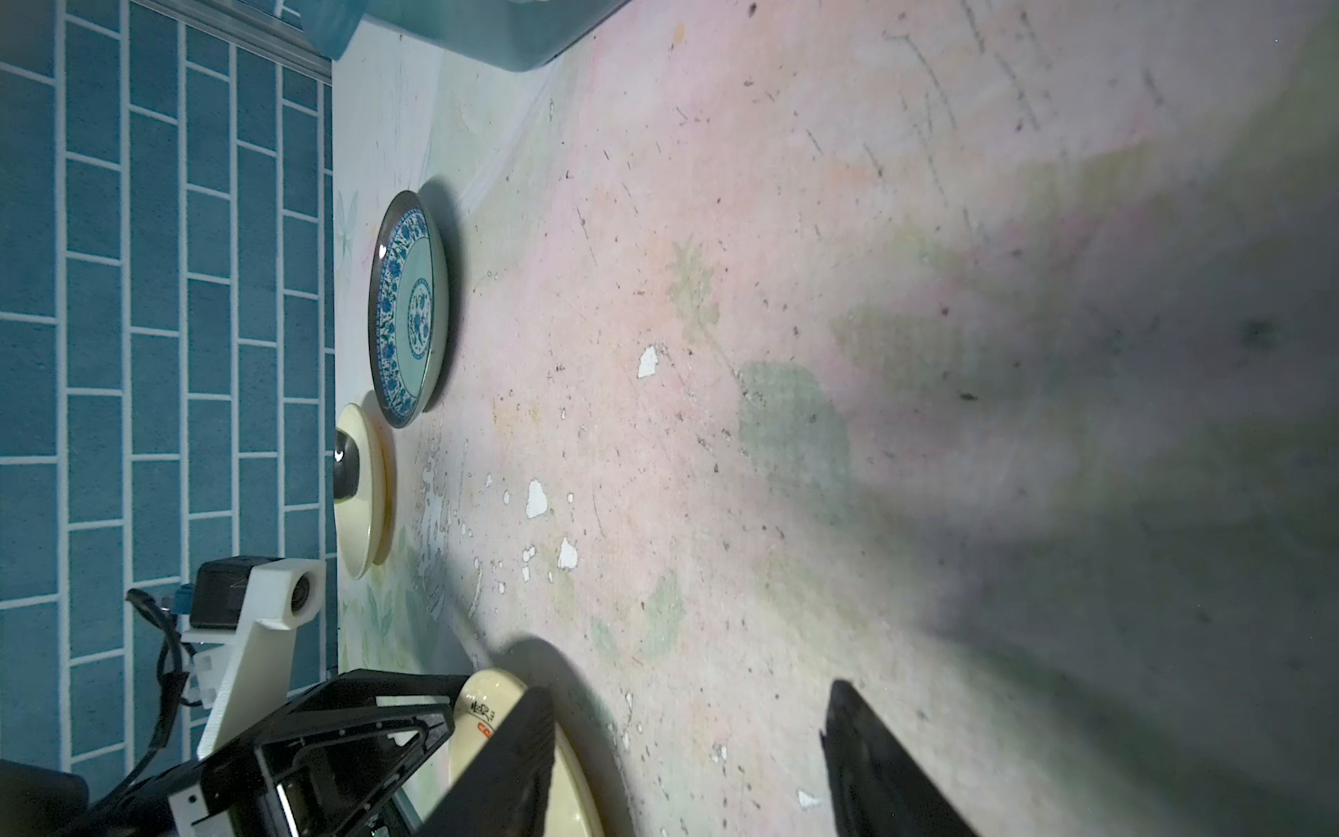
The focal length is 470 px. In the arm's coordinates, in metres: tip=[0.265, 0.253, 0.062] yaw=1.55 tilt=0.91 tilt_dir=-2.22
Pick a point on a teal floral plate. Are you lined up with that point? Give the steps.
Teal floral plate: pixel (406, 294)
Where the gripper would land if it went straight down: (811, 631)
Offset right in the picture ≈ -0.334 m
Offset up in the picture ≈ 0.153 m
Picture right, in the arm's axes = (cos(yaw), sin(yaw)) = (cos(1.55), sin(1.55)) = (0.021, 1.000)
Picture up, in the arm's axes = (-sin(yaw), cos(yaw)) = (-1.000, 0.021)
Move = offset right × picture right + offset up × picture up = -0.334 × (0.021, 1.000) + 0.153 × (-1.000, 0.021) = (-0.160, -0.331) m
Goal = tip + move = (0.265, 0.253) + (-0.160, -0.331) = (0.105, -0.078) m
Length of the move = √((-0.160)² + (-0.331)²) = 0.368 m
Lined up (within 0.02 m)? 0.368 ≥ 0.02, so no
